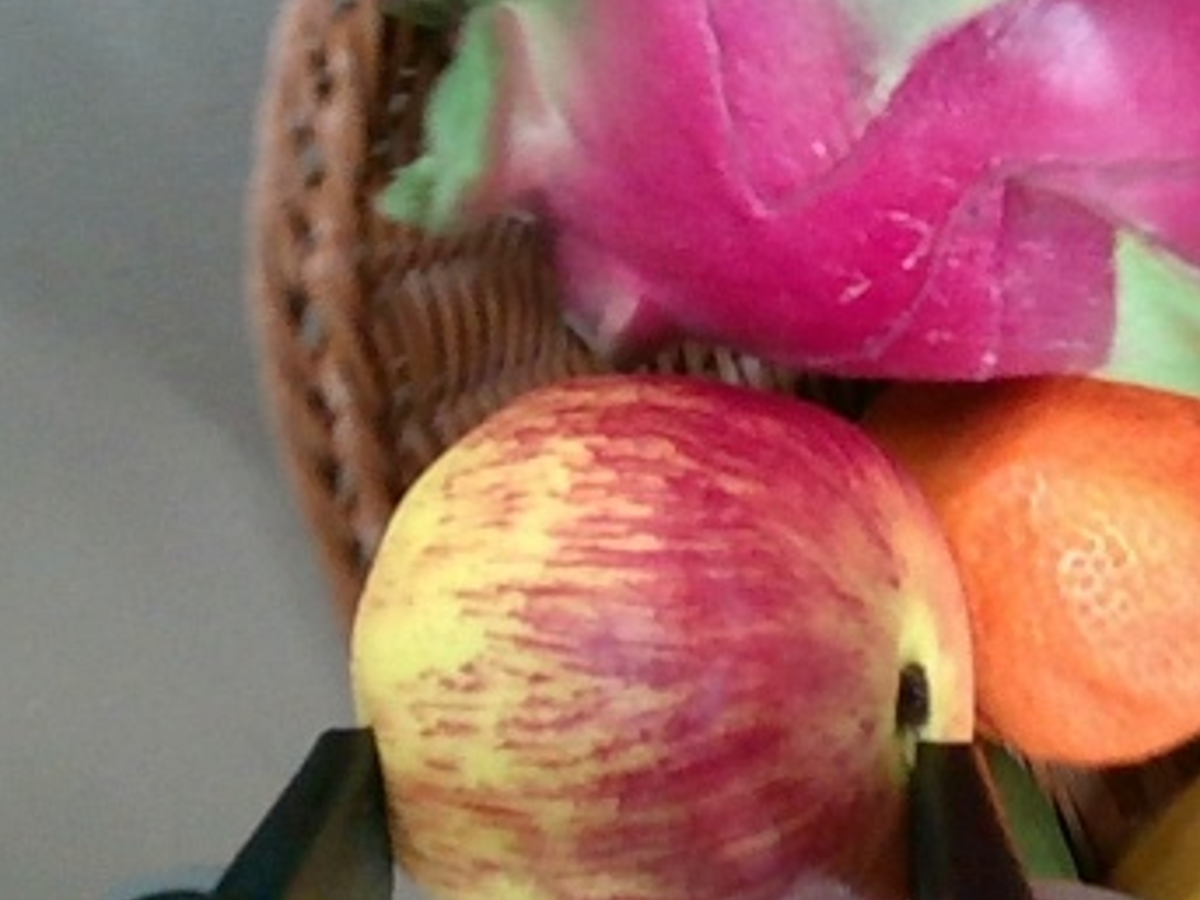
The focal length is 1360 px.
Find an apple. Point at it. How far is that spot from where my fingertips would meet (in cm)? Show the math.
Where the fingertips would meet: at (650, 854), depth ≈ 16.4 cm
Apple: at (659, 625), depth ≈ 13.4 cm
Ahead = object depth − fingertip depth = 13.4 − 16.4 = -3.0 cm
Right of the fingertips ≈ 0.3 cm
Down from the fingertips ≈ -3.4 cm
Total distance = √(ahead² + right² + down²) = √((-3.0)² + 0.3² + (-3.4)²) = 4.5 cm
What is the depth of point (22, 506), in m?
0.263
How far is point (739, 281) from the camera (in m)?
0.160
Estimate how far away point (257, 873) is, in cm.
12.4
